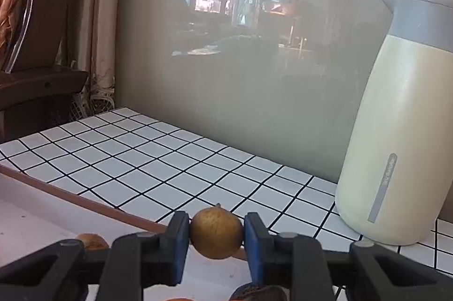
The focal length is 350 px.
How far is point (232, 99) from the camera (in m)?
0.58
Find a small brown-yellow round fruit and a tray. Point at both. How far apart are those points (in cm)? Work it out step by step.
Small brown-yellow round fruit: at (215, 232), depth ≈ 12.6 cm
Tray: at (14, 200), depth ≈ 32.3 cm
Difference in the image plane ≈ 21.4 cm
Depth difference = 32.3 - 12.6 = 19.7 cm
Total distance = √(difference in the image plane² + depth difference²) = √(21.4² + 19.7²) = 29.1 cm
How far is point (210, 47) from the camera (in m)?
0.58
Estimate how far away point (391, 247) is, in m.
0.34
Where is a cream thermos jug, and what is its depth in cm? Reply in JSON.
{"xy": [409, 135], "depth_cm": 30.9}
